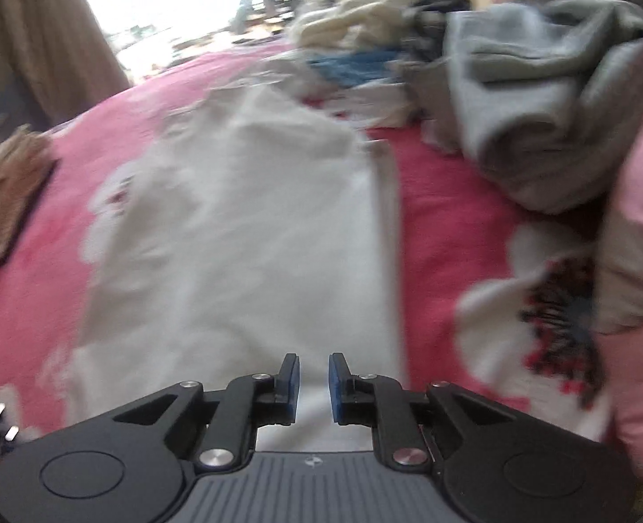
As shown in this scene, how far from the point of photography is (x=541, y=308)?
0.209 metres

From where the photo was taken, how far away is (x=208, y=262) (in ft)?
0.816

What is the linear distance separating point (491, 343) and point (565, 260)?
106 millimetres

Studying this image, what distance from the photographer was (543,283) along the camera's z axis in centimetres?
21.9

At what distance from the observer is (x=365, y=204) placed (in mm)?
253

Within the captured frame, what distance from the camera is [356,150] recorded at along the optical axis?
298 mm

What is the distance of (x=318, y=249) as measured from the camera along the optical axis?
244 millimetres

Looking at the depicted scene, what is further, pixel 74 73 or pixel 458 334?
pixel 74 73

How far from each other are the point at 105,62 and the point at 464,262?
1.796 m

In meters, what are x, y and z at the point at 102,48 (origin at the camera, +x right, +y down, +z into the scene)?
(-1.048, -1.064, 1.095)

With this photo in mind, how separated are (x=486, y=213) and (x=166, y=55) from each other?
2799mm

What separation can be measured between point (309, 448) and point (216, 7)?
10.135ft

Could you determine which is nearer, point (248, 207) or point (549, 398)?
point (549, 398)

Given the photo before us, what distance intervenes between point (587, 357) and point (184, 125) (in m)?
0.532

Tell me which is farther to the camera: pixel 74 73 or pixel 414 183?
pixel 74 73

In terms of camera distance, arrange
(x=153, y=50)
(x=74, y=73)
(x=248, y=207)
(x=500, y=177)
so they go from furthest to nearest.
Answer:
(x=153, y=50) > (x=74, y=73) > (x=248, y=207) > (x=500, y=177)

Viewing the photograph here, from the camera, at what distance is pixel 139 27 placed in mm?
1458

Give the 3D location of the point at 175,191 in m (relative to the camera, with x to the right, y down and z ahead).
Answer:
(-0.157, -0.078, 0.328)

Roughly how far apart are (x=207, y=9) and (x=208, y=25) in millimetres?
161

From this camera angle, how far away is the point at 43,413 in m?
0.211

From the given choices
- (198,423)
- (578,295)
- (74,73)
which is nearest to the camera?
(198,423)

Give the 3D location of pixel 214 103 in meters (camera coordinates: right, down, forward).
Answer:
(-0.153, -0.233, 0.427)

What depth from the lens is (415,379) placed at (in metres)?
0.194
